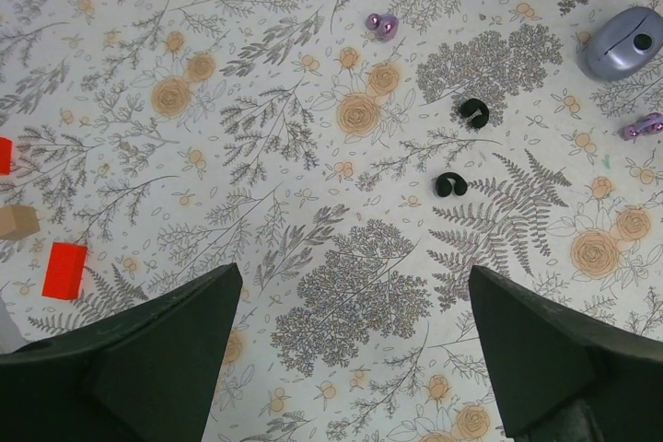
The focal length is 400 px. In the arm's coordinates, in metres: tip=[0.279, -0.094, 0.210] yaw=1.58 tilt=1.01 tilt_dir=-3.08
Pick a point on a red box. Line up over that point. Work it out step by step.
Red box: at (69, 253)
Going straight down, the gripper lands at: (375, 276)
Offset right in the picture ≈ -0.280 m
Offset up in the picture ≈ 0.021 m
Picture right, in the arm's axes = (cos(yaw), sin(yaw)) = (cos(1.58), sin(1.58)) = (-0.009, 1.000)
Picture up, in the arm's axes = (-sin(yaw), cos(yaw)) = (-1.000, -0.009)
Move = offset right × picture right + offset up × picture up = -0.280 × (-0.009, 1.000) + 0.021 × (-1.000, -0.009) = (-0.018, -0.280) m
Target = tip + move = (0.279, -0.094) + (-0.018, -0.280) = (0.261, -0.374) m
Length of the move = √((-0.018)² + (-0.280)²) = 0.281 m
Lined up already (within 0.02 m)? 0.281 ≥ 0.02, so no
